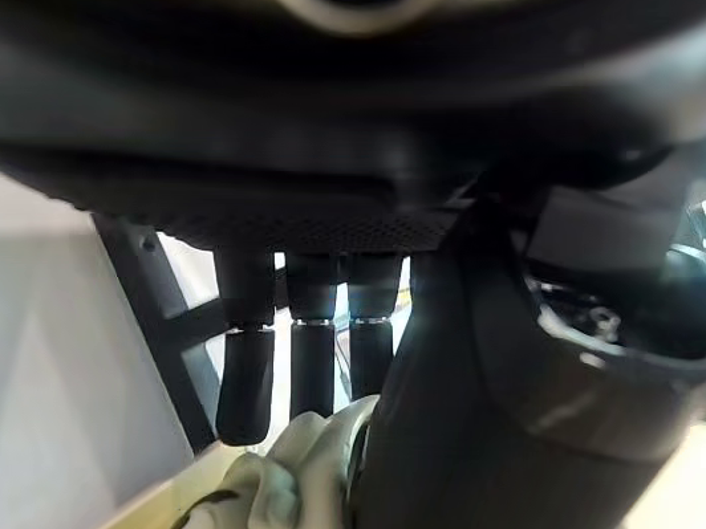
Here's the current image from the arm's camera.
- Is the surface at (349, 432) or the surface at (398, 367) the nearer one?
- The surface at (398, 367).
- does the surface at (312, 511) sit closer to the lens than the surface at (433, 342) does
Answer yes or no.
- No.
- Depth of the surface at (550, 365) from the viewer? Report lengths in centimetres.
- 4.9 cm.
